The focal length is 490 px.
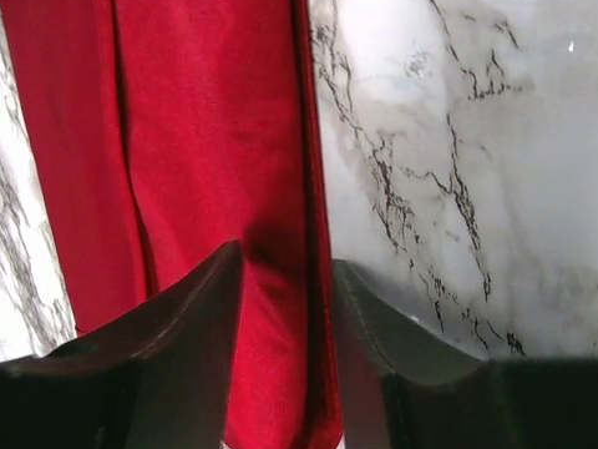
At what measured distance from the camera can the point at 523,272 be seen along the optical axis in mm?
118

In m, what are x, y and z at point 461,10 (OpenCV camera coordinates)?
(0.037, -0.049, 0.109)

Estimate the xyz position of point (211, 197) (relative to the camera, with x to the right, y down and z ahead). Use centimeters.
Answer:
(-3.0, -0.9, 16.9)

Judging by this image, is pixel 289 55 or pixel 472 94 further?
pixel 289 55

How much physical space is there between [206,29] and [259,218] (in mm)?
60

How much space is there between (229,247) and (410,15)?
0.08m

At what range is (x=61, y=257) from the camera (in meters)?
0.26

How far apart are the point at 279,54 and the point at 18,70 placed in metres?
0.16

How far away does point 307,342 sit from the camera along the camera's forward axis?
0.16 m

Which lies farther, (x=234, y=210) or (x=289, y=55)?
(x=234, y=210)

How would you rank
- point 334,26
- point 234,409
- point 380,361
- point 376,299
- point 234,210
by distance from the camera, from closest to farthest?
point 380,361, point 376,299, point 334,26, point 234,210, point 234,409

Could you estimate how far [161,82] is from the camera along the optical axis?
6.77 inches

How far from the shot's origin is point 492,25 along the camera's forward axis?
0.346ft

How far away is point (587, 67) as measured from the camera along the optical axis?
97 millimetres

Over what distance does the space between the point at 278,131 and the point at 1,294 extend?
0.34 meters

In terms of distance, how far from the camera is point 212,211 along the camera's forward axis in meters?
0.17

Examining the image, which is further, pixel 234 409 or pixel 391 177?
pixel 234 409

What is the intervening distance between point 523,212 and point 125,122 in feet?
0.49

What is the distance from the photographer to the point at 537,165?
10.8 centimetres

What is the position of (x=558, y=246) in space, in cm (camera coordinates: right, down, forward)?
(6.0, 0.5, 11.1)

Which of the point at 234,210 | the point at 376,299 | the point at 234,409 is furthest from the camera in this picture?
the point at 234,409

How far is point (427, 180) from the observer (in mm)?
126

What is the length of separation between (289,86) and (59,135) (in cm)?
13.7
